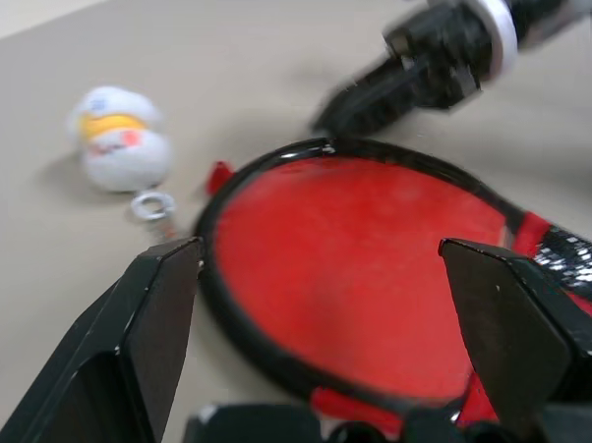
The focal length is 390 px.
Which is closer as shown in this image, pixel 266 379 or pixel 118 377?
pixel 118 377

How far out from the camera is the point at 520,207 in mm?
271

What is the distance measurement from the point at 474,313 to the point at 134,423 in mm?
73

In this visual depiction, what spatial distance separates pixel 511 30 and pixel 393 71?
0.221ft

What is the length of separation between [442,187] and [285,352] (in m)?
0.16

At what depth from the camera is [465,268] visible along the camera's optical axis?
0.303ft

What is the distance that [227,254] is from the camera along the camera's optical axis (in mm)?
215

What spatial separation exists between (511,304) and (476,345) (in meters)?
0.02

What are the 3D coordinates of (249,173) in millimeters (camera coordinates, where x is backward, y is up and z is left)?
(-260, 33, 32)

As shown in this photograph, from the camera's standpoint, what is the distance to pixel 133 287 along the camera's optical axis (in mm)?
70

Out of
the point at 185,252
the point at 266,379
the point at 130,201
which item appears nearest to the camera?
the point at 185,252

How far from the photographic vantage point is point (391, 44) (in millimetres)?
243

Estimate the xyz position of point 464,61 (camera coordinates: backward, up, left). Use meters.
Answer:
(-0.217, 0.092, -0.097)

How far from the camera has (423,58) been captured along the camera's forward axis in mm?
222

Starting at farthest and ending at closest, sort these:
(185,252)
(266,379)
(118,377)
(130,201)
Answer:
(130,201), (266,379), (185,252), (118,377)

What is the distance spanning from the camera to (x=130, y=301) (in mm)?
67

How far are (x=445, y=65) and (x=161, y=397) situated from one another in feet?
0.74

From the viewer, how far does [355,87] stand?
0.820 ft

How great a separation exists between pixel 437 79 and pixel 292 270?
0.14m

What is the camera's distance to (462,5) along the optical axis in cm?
21.7

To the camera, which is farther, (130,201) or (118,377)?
(130,201)

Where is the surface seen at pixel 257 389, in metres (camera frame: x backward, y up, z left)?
(-0.180, -0.080, 0.018)
